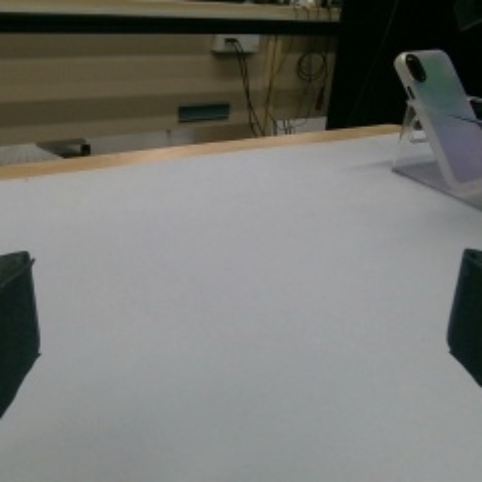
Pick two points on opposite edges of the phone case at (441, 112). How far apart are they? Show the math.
True size ≈ 15.5 cm
Edges: (413, 51), (477, 190)
Apparent size = √((477 − 413)² + (190 − 51)²) = 153 px
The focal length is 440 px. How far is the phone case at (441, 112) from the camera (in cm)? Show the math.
Depth = focal length × true size ÷ apparent size = 440 × 15.5 ÷ 153 = 44.6 cm
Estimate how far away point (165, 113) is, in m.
1.537
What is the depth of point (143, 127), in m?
1.532
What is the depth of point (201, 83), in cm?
152.8
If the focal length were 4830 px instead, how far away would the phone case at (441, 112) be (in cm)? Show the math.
Depth = focal length × true size ÷ apparent size = 4830 × 15.5 ÷ 153 = 489.3 cm
